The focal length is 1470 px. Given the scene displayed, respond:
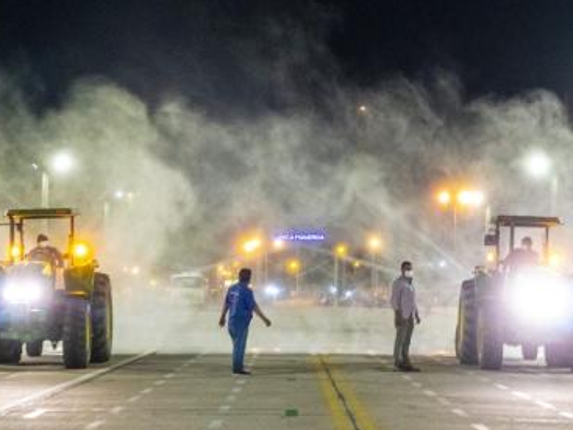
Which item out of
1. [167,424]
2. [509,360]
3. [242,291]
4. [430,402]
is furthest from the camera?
[509,360]

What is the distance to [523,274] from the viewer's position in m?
29.7

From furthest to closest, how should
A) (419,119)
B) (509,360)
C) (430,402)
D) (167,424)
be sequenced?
(419,119)
(509,360)
(430,402)
(167,424)

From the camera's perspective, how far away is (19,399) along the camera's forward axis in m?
21.2

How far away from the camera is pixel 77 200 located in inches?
3104

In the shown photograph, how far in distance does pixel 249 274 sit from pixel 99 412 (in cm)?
839

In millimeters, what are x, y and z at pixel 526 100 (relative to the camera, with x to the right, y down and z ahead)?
(10285, -4875, 62654)

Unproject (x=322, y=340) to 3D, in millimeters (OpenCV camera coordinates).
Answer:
(1091, 3795, 44617)

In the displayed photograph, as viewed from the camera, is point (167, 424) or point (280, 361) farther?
point (280, 361)

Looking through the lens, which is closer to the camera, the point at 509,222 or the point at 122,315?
the point at 509,222

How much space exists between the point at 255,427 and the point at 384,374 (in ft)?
33.8

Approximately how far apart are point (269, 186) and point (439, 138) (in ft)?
42.0

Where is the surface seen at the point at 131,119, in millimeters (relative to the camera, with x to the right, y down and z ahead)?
(-6700, -4129, 63657)

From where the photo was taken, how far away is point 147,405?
20.4 m

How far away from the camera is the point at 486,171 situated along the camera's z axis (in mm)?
66782

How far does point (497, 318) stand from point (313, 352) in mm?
7922

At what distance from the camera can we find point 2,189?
228 feet

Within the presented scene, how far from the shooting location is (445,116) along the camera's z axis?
2523 inches

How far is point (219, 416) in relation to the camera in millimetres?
18764

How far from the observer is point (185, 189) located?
6835cm

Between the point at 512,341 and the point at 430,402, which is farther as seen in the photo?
the point at 512,341

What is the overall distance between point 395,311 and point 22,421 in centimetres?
1214

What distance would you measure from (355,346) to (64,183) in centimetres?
4175
